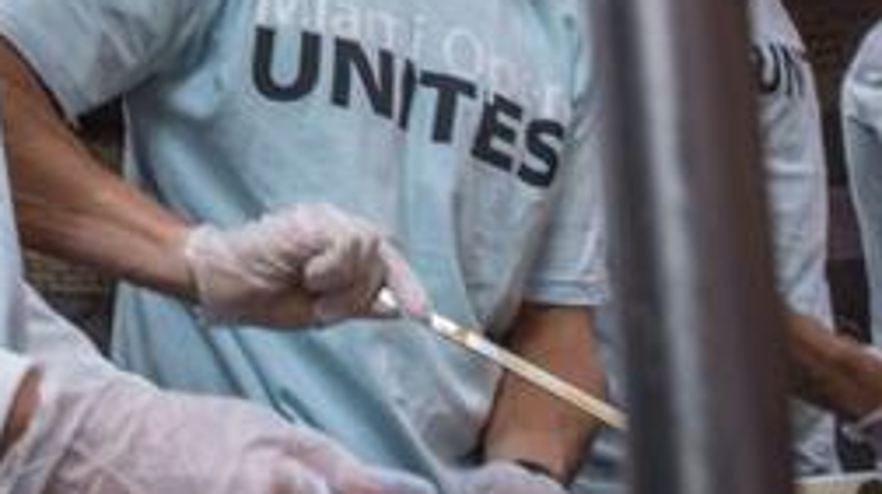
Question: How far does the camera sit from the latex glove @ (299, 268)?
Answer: About 7.1 feet.

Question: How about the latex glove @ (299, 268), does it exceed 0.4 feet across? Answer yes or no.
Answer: No.

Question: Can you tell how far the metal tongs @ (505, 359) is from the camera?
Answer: About 7.3 feet.

